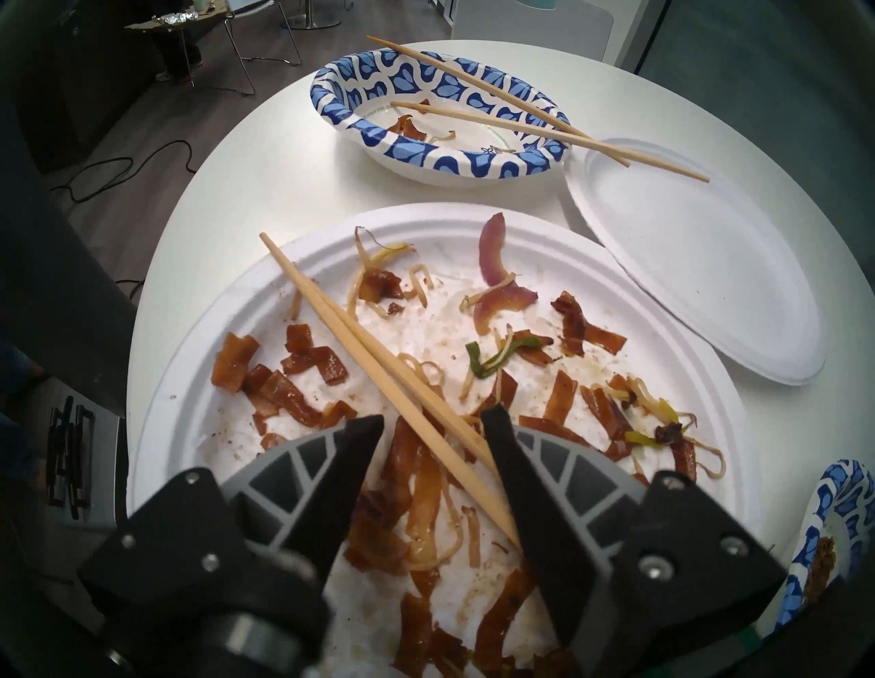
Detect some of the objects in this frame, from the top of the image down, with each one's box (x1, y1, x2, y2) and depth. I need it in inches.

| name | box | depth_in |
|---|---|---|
| blue patterned paper bowl | [310, 49, 568, 188] | 9.1 |
| wooden chopstick | [390, 101, 710, 183] | 7.5 |
| large white paper plate | [566, 138, 826, 385] | 9.3 |
| large white paper plate | [128, 203, 759, 676] | 4.7 |
| brown noodle piece | [211, 333, 260, 393] | 5.0 |
| green onion piece | [465, 336, 541, 379] | 6.1 |
| brown noodle piece | [543, 369, 578, 426] | 5.9 |
| green onion piece | [624, 431, 662, 447] | 5.7 |
| brown noodle piece | [472, 567, 536, 672] | 4.0 |
| brown noodle piece | [391, 593, 432, 678] | 4.0 |

